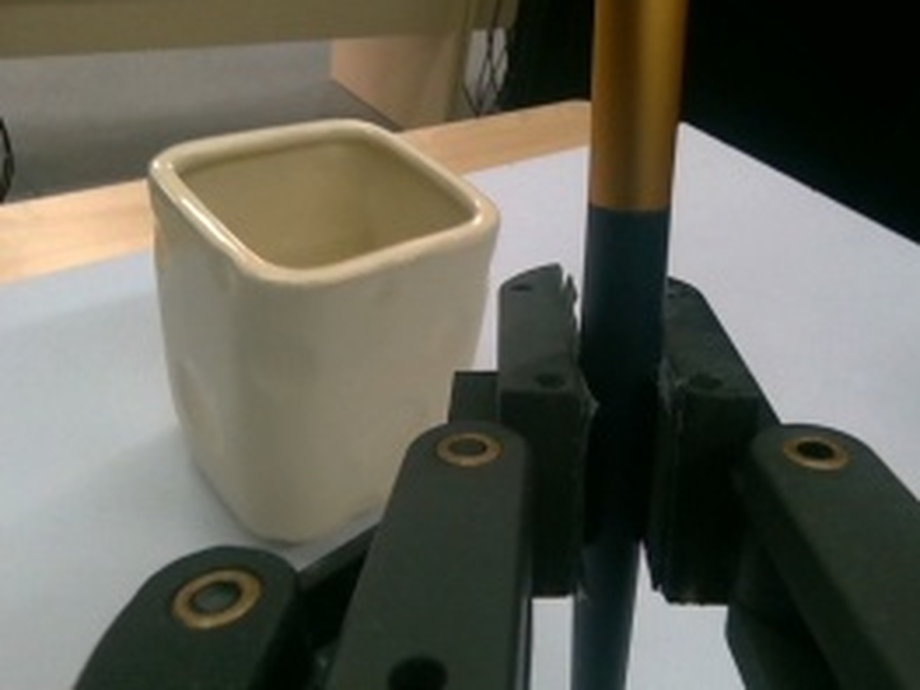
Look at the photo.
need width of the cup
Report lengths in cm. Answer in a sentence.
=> The estimated width of the cup is 9.9 centimeters.
